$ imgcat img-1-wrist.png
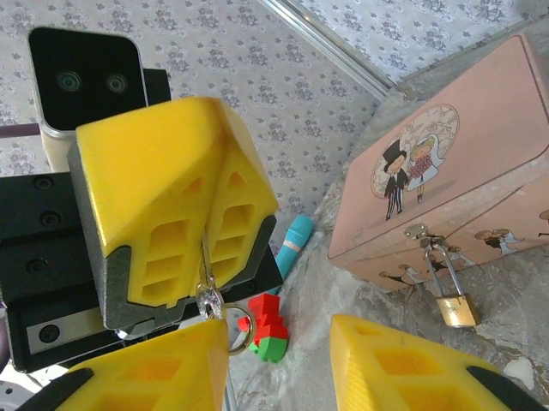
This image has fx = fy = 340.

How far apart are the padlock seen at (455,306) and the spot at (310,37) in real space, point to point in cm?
65.0 centimetres.
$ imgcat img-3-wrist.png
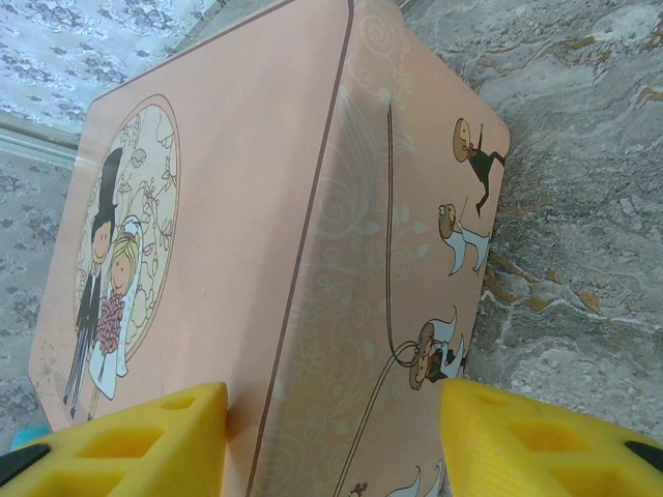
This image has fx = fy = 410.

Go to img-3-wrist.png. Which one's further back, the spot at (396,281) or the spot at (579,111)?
The spot at (579,111).
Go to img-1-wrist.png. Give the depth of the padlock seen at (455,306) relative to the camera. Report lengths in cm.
28.2 centimetres.
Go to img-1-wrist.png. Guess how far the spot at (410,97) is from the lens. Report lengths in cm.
62.2 centimetres.
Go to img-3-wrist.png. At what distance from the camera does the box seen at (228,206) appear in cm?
11.1 centimetres.
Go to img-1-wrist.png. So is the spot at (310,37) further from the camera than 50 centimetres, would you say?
Yes.
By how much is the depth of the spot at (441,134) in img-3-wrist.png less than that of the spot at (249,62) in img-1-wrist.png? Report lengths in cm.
60.5 centimetres.
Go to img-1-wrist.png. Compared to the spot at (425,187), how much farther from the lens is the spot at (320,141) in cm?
46.6 centimetres.
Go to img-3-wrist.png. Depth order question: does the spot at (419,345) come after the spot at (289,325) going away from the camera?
Yes.
